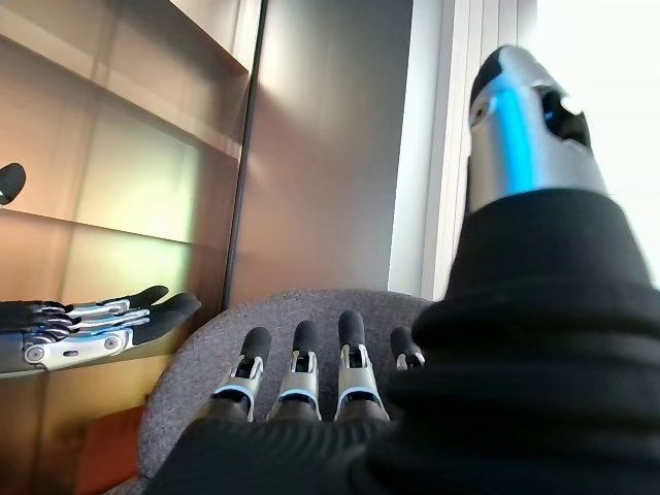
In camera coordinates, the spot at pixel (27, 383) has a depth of 814 mm.
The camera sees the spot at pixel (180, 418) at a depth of 575 mm.
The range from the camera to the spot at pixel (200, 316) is 1243 mm.
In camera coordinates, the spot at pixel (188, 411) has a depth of 587 mm.
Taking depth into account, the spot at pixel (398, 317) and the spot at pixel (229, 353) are 425 mm apart.
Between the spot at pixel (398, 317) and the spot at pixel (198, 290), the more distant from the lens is the spot at pixel (198, 290).
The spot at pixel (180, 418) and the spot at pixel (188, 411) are 15 mm apart.
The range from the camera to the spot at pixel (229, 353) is 681 mm.
